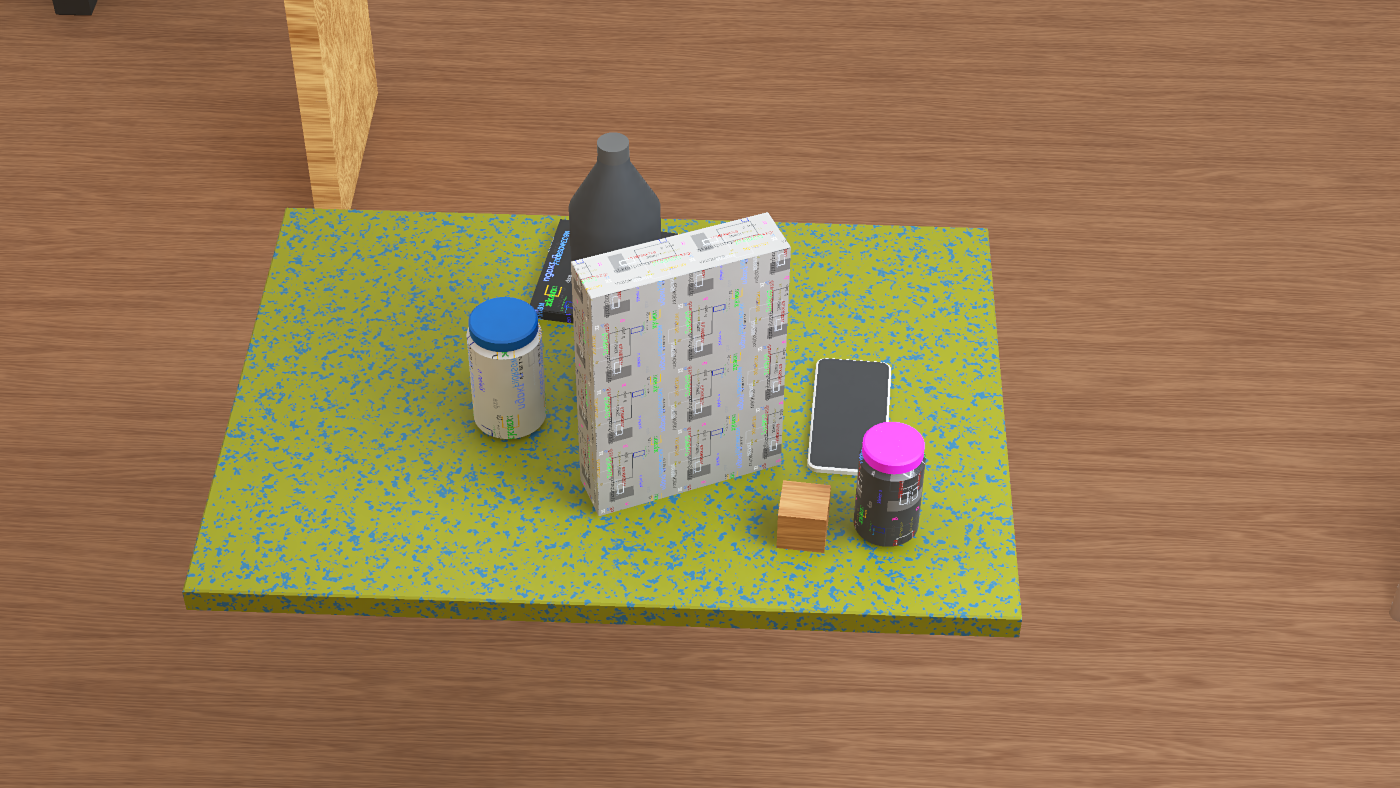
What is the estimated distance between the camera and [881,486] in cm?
205.5

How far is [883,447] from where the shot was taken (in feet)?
6.73

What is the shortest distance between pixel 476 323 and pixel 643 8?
200.1 centimetres

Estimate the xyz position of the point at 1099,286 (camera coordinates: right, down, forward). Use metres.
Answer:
(0.630, -0.170, 3.493)

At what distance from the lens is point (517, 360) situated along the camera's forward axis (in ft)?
7.02

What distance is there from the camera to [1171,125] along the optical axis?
3795 millimetres

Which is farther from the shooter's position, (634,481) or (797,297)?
(797,297)

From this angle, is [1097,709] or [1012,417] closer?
[1097,709]

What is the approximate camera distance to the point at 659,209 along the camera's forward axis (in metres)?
2.11

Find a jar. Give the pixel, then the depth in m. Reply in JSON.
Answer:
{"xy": [506, 368], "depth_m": 2.142}

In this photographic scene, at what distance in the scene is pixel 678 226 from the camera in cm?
245.8

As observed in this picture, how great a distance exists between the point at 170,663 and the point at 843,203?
4.425 feet

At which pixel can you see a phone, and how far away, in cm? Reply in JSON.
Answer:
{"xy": [845, 411], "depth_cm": 223.8}

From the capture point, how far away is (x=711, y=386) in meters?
2.08

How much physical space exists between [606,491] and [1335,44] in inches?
91.82

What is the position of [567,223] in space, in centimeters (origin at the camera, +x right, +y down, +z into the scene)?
(-14.6, -18.8, 244.0)

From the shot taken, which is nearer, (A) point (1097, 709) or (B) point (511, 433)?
(B) point (511, 433)

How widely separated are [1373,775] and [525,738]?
3.555ft

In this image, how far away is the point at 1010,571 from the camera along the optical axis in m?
2.10
